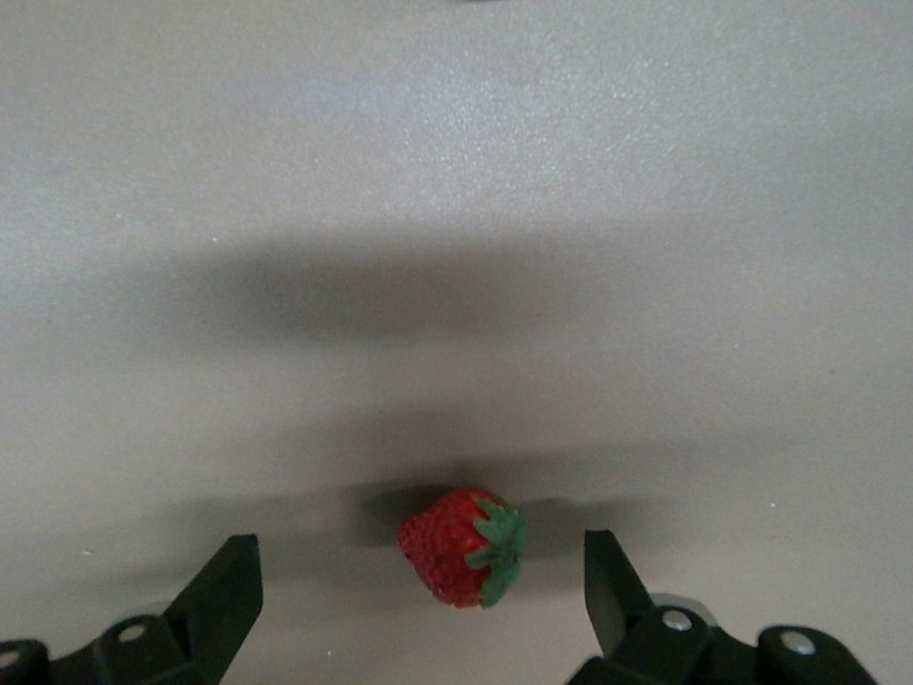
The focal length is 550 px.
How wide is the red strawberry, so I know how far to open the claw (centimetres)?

Probably around 3.3 cm.

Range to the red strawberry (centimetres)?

Estimated at 14.7 cm.

